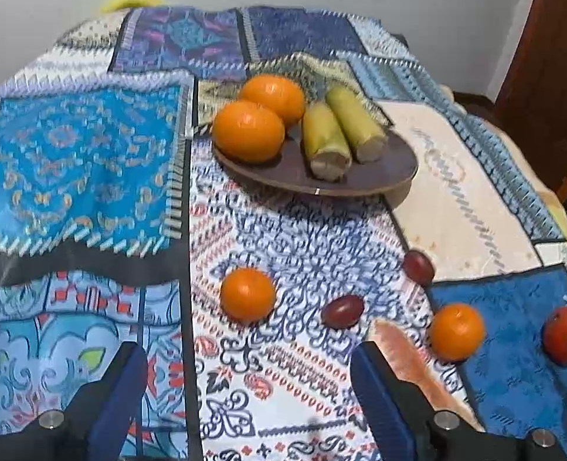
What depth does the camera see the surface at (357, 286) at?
Approximately 250 millimetres.

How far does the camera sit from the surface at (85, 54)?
Approximately 419 millimetres.

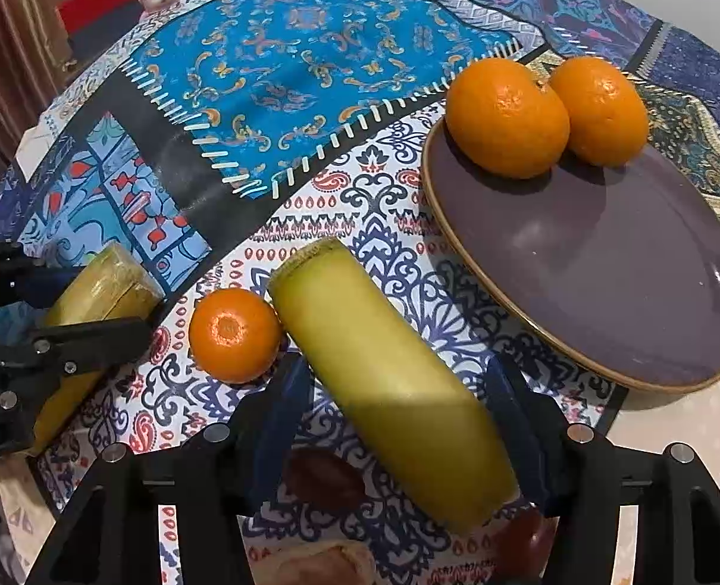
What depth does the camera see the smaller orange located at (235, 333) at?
Approximately 118 millimetres.

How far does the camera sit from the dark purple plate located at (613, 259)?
Approximately 143 millimetres.

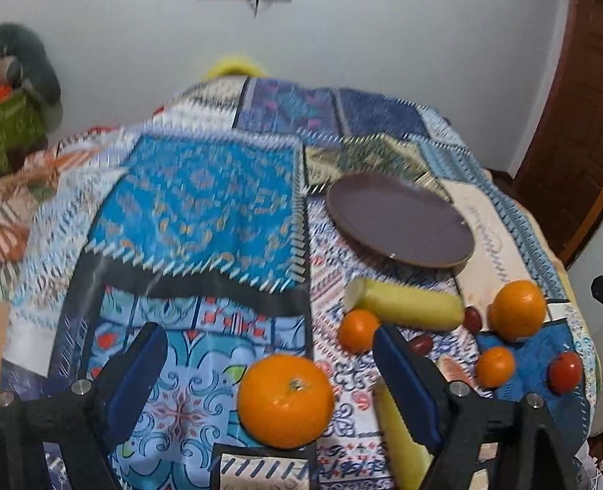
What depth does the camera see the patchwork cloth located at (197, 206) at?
Approximately 299 millimetres.

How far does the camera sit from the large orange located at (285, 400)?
Approximately 157 millimetres.

